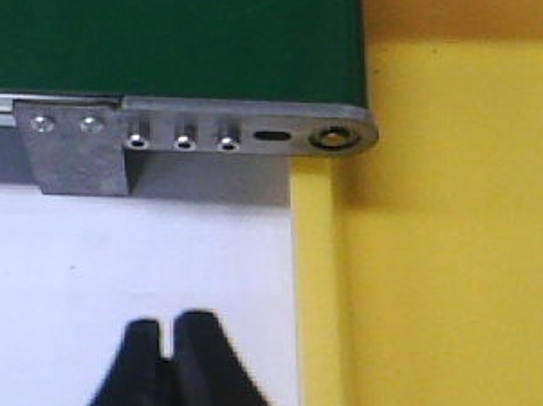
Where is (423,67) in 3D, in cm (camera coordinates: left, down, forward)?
(-6.1, -5.5, 36.6)

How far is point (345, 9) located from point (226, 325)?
0.392ft

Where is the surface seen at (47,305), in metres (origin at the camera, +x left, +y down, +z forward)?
(0.082, 0.038, 0.321)

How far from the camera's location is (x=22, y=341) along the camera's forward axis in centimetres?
31.5

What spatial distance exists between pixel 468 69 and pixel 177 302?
0.496 ft

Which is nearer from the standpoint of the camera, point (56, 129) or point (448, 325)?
point (56, 129)

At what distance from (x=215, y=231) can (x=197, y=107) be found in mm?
76

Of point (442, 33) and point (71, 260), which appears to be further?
point (442, 33)

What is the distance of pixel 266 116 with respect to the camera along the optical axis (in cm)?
27.6

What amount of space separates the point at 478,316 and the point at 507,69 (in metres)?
0.10

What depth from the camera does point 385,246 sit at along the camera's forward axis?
335 millimetres

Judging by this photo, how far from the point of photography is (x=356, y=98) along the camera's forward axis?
280mm

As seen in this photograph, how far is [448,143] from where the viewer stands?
0.35m

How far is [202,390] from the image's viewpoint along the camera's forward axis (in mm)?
93

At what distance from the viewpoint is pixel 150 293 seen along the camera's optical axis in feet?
1.07

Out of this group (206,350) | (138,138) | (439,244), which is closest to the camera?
(206,350)

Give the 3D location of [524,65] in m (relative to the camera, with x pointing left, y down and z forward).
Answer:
(-0.101, -0.056, 0.369)

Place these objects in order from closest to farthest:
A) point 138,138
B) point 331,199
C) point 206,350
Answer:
point 206,350, point 138,138, point 331,199

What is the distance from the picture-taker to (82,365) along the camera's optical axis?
313 millimetres

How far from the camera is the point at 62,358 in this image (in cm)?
31.4

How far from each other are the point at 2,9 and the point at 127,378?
0.22 metres

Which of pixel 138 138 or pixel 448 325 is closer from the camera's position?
pixel 138 138
